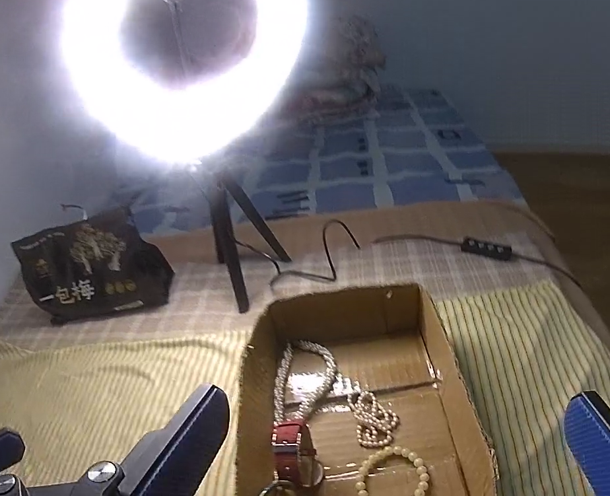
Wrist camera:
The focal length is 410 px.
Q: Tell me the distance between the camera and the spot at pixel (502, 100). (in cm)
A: 153.8
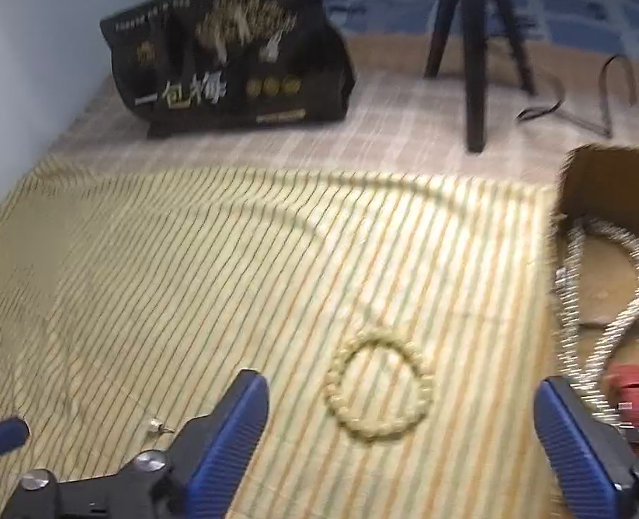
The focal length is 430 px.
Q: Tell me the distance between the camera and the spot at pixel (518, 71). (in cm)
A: 35.0
